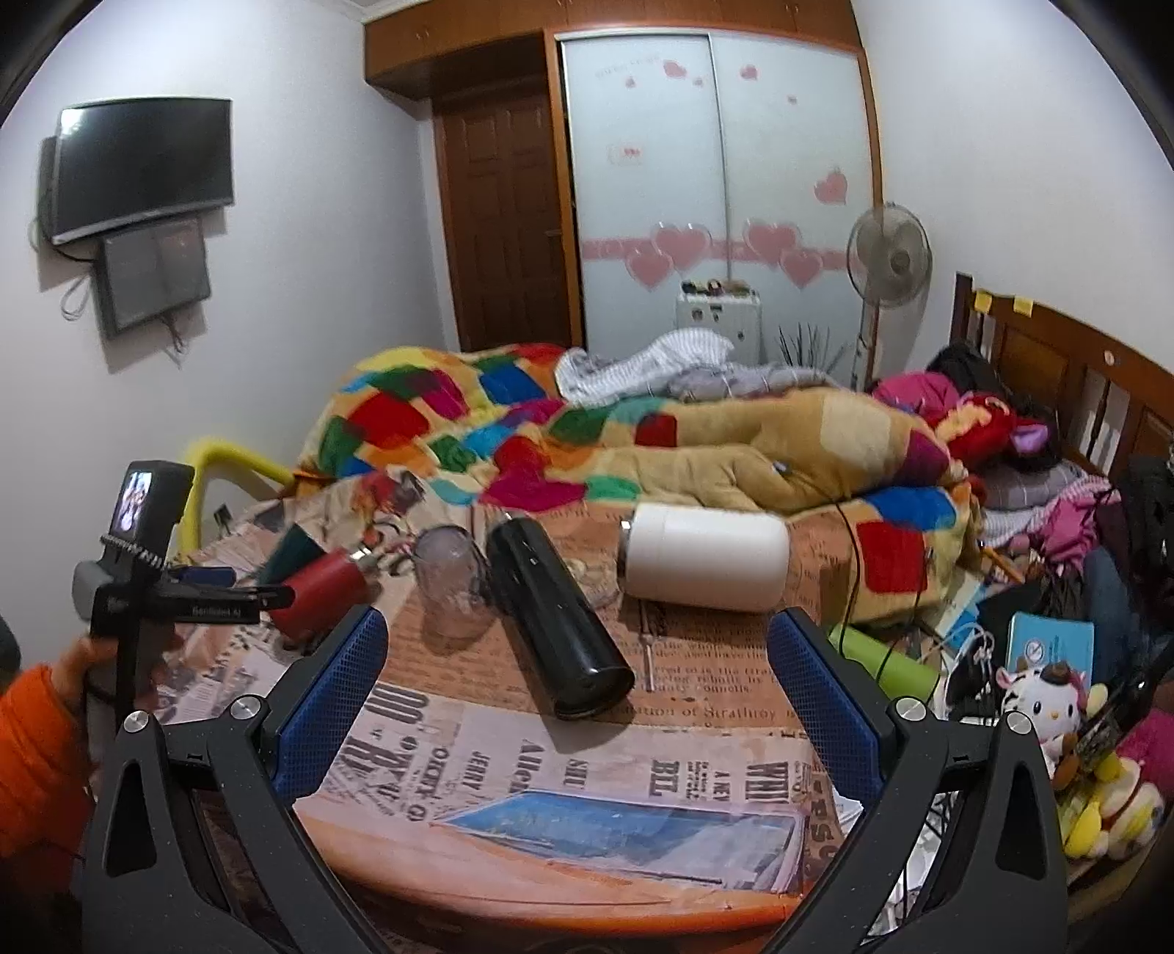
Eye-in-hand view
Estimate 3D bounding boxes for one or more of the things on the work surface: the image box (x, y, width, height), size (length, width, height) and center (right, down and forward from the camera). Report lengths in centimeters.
1. black bottle: [486, 517, 149, 202]; [18.0, 6.0, 6.2]; [-3.3, 11.6, 35.8] cm
2. white bottle: [617, 503, 173, 109]; [13.6, 5.2, 8.5]; [9.8, 8.0, 36.9] cm

